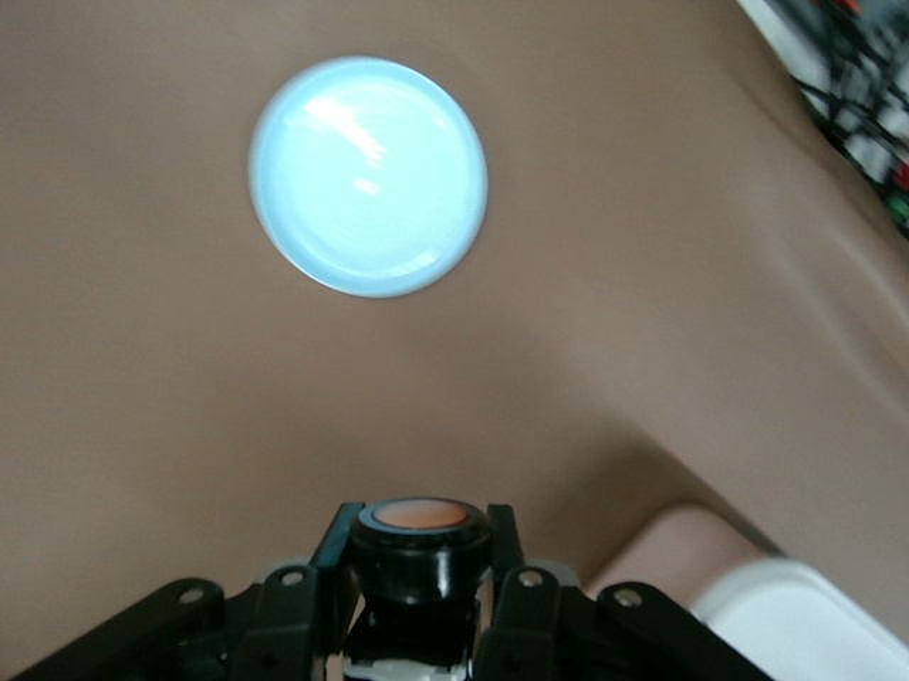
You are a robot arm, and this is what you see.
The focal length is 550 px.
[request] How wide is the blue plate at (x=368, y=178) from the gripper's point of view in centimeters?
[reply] 19.3 cm
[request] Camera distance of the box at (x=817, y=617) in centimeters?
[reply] 42.3 cm
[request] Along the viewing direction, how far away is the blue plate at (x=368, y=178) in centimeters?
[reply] 45.9 cm
